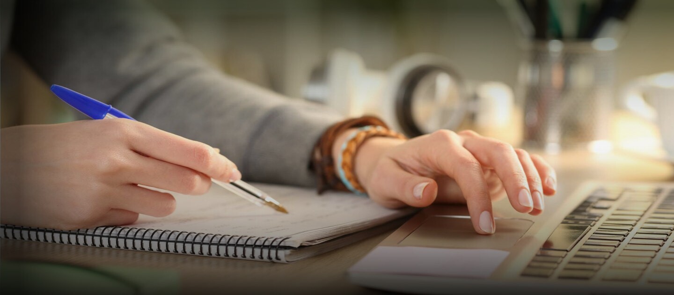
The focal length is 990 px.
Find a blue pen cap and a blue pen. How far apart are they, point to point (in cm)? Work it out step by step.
Blue pen cap: pixel (86, 104), depth ≈ 52.5 cm
Blue pen: pixel (115, 113), depth ≈ 53.5 cm
Difference in the image plane ≈ 1.4 cm
Depth difference = 53.5 - 52.5 = 1.0 cm
Total distance = √(difference in the image plane² + depth difference²) = √(1.4² + 1.0²) = 1.7 cm
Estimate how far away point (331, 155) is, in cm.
68.7
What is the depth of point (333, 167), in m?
0.676
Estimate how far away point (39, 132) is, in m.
0.522
